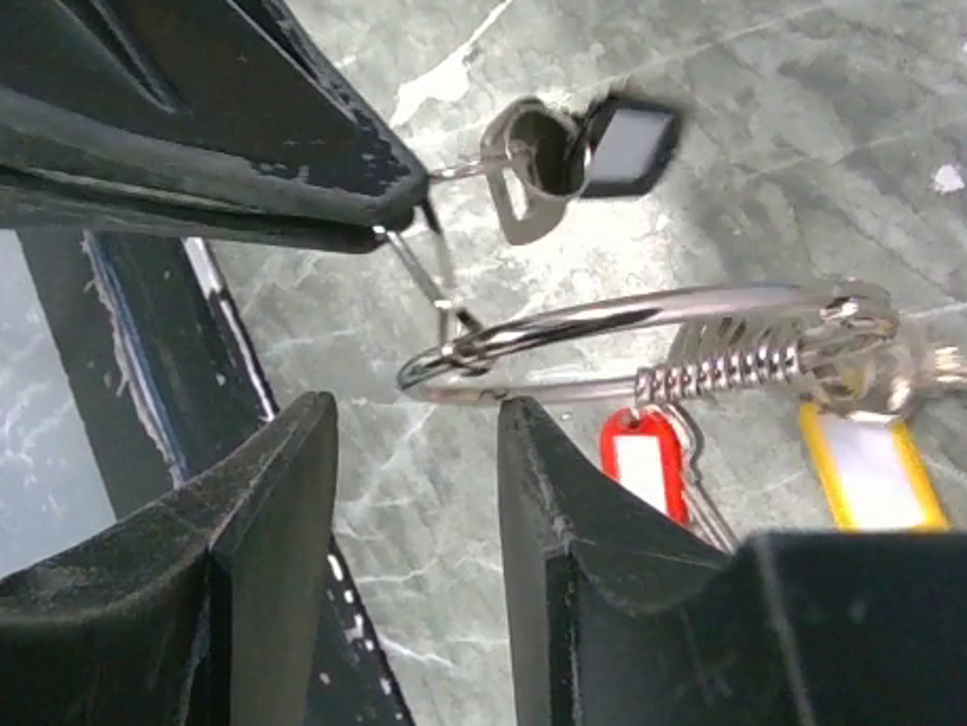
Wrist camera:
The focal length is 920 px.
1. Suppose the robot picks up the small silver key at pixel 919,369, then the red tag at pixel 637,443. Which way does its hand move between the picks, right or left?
left
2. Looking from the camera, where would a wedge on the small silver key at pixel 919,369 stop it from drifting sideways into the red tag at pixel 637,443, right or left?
left
